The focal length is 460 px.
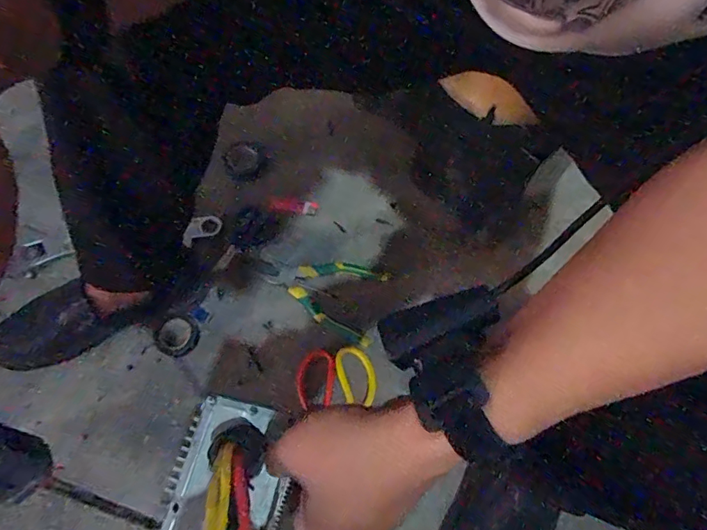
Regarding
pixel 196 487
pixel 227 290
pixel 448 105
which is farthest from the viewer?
pixel 227 290

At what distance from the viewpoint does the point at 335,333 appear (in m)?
0.675

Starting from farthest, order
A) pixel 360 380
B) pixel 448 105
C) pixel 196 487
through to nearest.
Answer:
1. pixel 360 380
2. pixel 448 105
3. pixel 196 487

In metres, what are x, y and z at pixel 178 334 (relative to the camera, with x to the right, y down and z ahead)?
(-0.250, 0.099, 0.681)

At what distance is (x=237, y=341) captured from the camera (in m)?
0.683

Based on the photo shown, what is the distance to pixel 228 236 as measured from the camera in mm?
737

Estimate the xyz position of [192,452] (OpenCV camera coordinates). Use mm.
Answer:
(-107, 125, 319)

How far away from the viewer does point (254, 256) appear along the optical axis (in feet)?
2.398

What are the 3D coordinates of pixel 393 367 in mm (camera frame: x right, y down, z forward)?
(55, 140, 639)

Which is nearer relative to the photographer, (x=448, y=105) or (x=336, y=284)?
(x=448, y=105)

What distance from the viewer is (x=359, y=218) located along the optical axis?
0.754 m

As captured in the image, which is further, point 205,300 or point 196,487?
point 205,300

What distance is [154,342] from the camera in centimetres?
67.4

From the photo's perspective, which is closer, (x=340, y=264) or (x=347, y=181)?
(x=340, y=264)

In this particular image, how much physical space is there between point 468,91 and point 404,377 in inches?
14.61

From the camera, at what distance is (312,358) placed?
0.663 metres

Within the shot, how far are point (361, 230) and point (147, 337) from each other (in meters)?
0.351

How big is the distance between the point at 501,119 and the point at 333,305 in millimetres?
351

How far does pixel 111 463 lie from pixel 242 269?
304 millimetres

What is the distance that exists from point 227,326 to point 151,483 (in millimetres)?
217

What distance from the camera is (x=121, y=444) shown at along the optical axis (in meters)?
0.633

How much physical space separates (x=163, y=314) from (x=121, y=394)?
119 millimetres

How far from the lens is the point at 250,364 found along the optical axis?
66.9 cm
